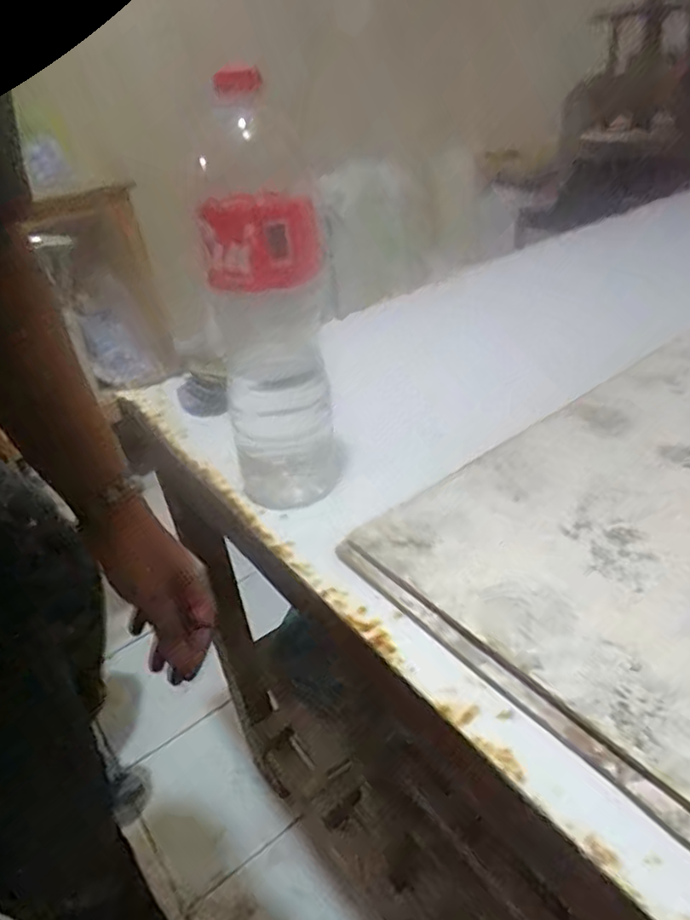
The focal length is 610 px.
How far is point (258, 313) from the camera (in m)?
0.422
